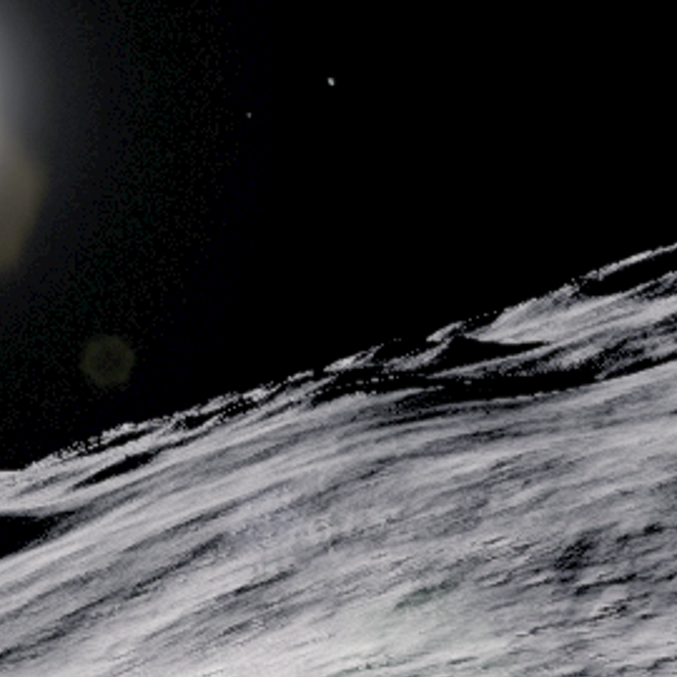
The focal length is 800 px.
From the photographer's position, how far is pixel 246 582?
190ft

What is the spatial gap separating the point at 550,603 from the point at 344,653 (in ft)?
30.8

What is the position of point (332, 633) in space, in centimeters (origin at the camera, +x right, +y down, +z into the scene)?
(-46, 1506, 3939)

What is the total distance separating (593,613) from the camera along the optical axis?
34.5m

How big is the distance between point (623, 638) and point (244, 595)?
29976mm

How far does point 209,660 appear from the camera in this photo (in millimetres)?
41233

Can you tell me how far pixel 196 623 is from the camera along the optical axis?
51465 mm

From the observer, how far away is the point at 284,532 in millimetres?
71046

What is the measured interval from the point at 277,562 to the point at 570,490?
21.5m

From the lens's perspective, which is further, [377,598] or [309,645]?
[377,598]

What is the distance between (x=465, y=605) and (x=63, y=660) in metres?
31.6

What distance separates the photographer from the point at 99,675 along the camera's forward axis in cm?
4664

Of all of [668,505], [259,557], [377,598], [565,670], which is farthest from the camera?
[259,557]

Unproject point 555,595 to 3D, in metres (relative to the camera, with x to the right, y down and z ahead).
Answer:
(9.42, 12.02, 37.78)

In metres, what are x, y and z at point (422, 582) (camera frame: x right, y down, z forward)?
(4.32, 13.87, 44.64)

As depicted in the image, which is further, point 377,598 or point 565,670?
point 377,598

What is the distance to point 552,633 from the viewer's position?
32.7 m

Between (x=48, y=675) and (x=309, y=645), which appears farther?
(x=48, y=675)

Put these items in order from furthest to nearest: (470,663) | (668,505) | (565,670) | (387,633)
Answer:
(668,505)
(387,633)
(470,663)
(565,670)

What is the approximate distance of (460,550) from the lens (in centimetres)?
4946

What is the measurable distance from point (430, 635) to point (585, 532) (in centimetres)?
1508

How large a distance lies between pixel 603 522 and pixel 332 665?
21005 millimetres

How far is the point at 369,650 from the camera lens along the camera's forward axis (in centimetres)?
3418
